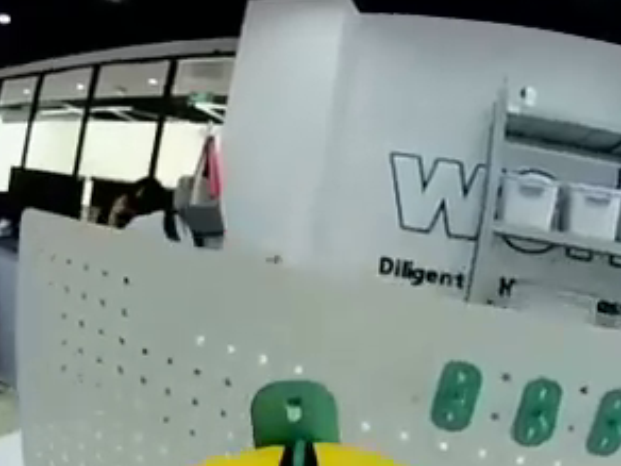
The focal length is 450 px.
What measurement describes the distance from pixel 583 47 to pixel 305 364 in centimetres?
295.3

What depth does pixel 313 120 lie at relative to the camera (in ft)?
8.492

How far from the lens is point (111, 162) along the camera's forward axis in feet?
13.110

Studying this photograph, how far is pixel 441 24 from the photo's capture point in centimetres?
261.6

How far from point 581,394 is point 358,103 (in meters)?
2.721

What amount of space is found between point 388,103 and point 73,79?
358.6cm

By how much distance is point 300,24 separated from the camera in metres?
2.633

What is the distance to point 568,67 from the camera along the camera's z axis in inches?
92.04

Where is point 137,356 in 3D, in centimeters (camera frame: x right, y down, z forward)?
(-13.9, 9.9, 33.3)

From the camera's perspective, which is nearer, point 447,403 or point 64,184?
point 447,403

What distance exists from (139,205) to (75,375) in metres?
1.978

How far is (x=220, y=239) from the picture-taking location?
2742 millimetres

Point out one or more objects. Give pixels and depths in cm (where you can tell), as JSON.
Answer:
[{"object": "green hook", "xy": [292, 415], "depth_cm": 12.1}, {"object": "white pegboard", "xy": [249, 392]}]

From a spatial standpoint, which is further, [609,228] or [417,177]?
[417,177]

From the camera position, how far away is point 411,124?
8.733 ft

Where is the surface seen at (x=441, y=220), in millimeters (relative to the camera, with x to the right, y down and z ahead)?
(777, -76, 2597)

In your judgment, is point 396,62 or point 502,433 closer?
point 502,433

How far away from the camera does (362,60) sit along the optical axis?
2.779 meters
